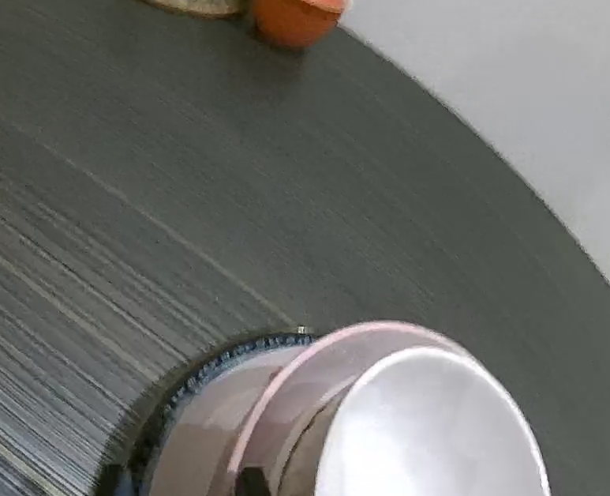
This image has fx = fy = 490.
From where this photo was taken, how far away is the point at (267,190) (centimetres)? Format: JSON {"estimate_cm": 32.7}
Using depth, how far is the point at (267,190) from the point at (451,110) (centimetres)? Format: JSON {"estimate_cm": 32.6}
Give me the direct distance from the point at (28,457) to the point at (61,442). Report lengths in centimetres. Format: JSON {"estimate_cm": 1.7}
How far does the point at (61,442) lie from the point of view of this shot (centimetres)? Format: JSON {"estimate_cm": 18.4}
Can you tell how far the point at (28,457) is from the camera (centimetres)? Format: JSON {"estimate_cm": 17.3}
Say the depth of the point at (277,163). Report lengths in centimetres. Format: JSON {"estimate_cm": 34.6}
